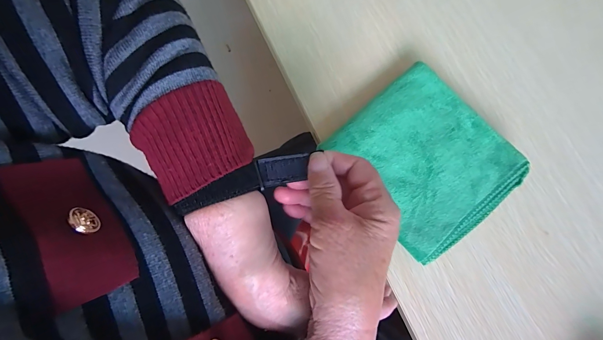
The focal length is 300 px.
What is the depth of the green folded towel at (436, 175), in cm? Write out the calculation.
Edge pixels: (374, 97), (481, 222)
Real size: about 18.3 cm
Size in the image = sqrt((481 - 374)^2 + (222 - 97)^2) = 165 px
Distance = focal length * real size / size in the image = 300 * 18.3 / 165 = 33.3 cm
